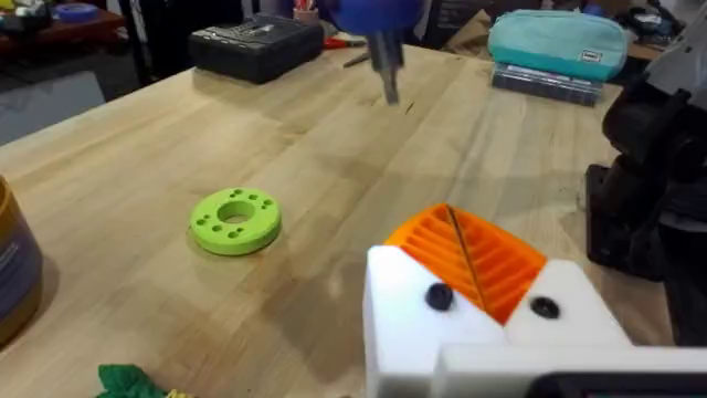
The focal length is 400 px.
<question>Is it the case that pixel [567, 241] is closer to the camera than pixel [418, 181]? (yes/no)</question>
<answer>yes</answer>
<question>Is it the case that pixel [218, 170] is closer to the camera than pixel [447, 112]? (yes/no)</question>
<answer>yes</answer>
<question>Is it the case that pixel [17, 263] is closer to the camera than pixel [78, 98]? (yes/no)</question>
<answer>yes</answer>
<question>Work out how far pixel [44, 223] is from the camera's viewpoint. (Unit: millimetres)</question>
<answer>about 408 millimeters</answer>
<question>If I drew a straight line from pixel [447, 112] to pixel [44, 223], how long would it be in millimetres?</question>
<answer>about 570 millimeters</answer>
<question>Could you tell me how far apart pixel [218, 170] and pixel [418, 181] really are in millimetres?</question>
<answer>about 250 millimeters</answer>
